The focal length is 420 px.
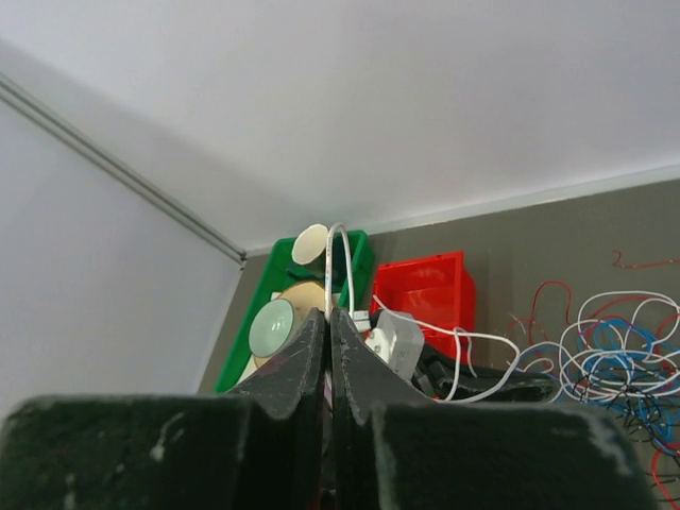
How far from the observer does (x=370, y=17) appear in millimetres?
504

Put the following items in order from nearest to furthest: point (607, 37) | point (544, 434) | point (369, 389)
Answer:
point (544, 434)
point (369, 389)
point (607, 37)

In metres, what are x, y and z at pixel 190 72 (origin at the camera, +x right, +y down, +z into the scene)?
(-0.231, -0.288, 0.641)

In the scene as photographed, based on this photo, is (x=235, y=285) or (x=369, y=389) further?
(x=235, y=285)

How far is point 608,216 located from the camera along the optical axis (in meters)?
0.583

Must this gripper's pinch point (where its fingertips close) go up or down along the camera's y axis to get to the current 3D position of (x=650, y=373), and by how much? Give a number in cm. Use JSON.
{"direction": "down", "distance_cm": 10.8}

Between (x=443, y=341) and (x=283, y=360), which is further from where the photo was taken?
(x=443, y=341)

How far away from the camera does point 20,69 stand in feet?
2.361

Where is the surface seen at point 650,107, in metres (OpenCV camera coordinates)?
(0.391, -0.190, 0.517)

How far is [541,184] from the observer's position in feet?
2.195

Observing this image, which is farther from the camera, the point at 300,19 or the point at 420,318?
the point at 420,318

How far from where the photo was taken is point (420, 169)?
0.707 m

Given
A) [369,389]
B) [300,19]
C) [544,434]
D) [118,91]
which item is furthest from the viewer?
[118,91]

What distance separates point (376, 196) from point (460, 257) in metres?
0.257

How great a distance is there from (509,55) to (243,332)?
2.125 feet

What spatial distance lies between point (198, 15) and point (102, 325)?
618mm

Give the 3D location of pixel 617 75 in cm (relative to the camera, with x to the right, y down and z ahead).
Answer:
(33.4, -21.9, 49.4)

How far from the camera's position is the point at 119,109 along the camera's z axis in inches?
29.53

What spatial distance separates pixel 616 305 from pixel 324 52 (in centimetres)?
50.1

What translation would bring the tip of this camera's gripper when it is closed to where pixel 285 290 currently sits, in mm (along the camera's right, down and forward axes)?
(-114, 49, 750)

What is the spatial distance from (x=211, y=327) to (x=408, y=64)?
77.8cm

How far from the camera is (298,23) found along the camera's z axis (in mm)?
533

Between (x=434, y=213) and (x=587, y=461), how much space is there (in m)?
0.779

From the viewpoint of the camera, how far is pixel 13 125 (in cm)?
75.2

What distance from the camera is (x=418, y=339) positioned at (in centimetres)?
30.3

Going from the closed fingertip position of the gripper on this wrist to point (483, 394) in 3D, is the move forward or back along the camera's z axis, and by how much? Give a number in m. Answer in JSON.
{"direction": "forward", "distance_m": 0.184}

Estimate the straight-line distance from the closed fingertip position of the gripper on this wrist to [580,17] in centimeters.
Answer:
49.3
